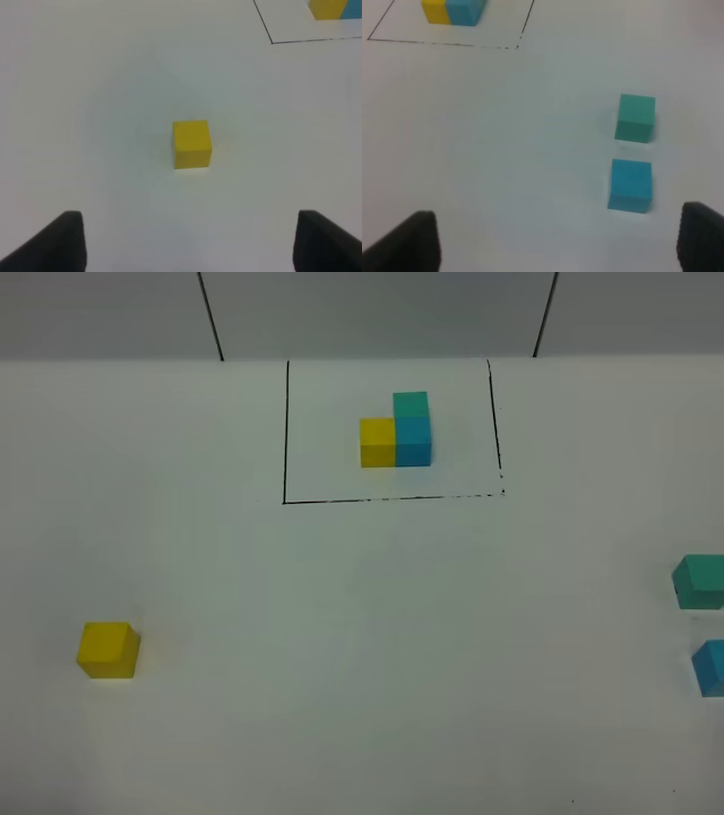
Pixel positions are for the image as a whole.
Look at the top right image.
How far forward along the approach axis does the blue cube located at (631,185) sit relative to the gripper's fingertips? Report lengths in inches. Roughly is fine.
8
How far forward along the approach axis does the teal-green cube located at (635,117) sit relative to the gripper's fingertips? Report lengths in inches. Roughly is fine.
10
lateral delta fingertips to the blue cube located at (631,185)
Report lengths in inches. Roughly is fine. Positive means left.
-3
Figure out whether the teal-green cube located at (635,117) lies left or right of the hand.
right
